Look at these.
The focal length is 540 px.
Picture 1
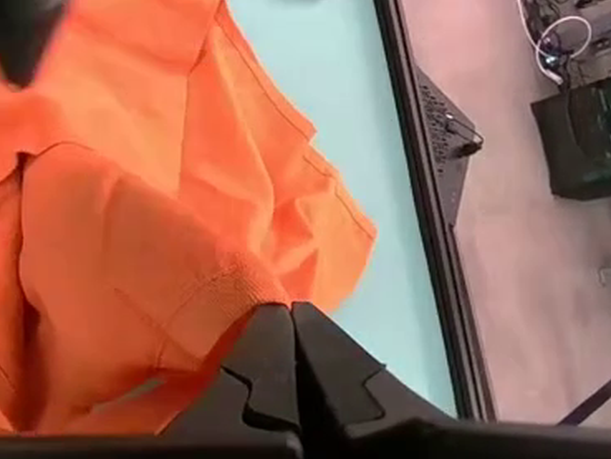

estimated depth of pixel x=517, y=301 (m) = 2.45
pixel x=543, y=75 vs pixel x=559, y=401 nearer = pixel x=559, y=401
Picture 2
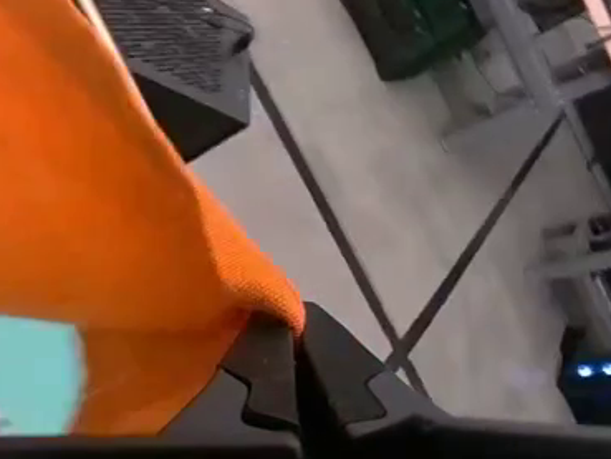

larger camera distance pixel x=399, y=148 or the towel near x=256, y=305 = pixel x=399, y=148
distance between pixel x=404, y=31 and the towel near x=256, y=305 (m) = 2.84
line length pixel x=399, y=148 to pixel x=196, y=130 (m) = 1.93
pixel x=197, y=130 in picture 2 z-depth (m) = 0.96
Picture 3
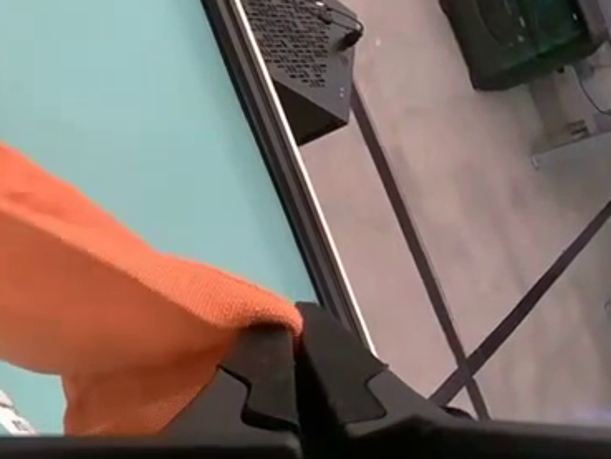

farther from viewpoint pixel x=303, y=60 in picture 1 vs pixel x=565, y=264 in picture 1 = pixel x=565, y=264 in picture 1
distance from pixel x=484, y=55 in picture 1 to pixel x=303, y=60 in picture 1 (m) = 2.42
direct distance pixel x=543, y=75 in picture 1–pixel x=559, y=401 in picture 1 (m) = 1.63
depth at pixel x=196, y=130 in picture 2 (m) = 0.96
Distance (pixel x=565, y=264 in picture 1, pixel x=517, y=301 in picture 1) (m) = 0.51
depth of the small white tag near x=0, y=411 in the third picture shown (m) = 0.26
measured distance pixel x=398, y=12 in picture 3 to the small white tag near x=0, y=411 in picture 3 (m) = 2.50
